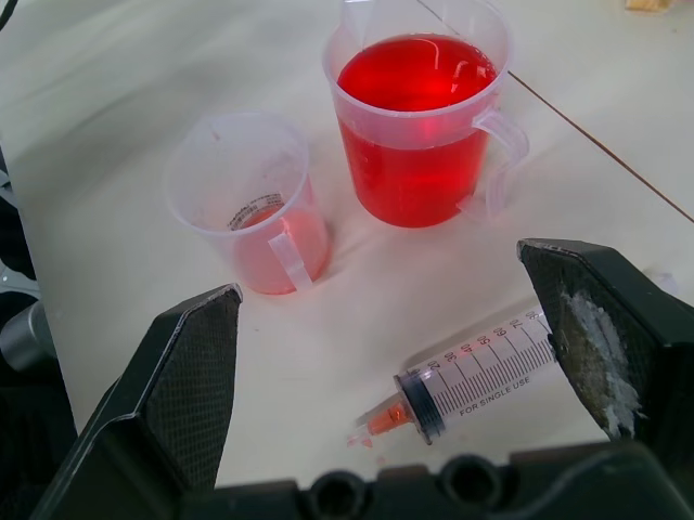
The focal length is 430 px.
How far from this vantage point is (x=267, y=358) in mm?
244

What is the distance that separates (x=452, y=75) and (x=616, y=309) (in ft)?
0.626

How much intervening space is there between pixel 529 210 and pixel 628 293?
0.215 meters

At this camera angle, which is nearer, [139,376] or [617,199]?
[139,376]

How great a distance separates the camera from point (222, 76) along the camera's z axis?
364 millimetres

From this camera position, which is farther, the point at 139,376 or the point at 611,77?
the point at 611,77

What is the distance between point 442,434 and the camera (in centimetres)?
21.3

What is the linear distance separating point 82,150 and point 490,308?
0.335m

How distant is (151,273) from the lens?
288mm

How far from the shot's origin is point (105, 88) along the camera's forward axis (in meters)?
0.376

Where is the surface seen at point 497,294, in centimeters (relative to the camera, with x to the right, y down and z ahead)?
(9.0, 2.0, 24.7)

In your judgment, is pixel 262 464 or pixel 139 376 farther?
pixel 262 464

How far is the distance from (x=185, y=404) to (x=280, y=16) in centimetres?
40.5

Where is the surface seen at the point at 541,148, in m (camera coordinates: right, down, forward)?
(0.133, -0.074, 0.284)

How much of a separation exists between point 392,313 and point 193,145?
146mm

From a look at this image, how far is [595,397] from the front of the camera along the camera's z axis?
74 millimetres

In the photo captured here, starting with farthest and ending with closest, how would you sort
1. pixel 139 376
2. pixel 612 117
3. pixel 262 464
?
1. pixel 612 117
2. pixel 262 464
3. pixel 139 376

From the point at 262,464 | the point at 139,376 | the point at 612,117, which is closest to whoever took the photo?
the point at 139,376

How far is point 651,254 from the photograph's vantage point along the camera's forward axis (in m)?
0.244

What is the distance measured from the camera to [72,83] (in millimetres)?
383

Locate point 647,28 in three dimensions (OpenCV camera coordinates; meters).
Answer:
(0.235, -0.178, 0.325)

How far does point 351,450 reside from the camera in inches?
8.51

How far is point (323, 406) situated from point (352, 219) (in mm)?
119
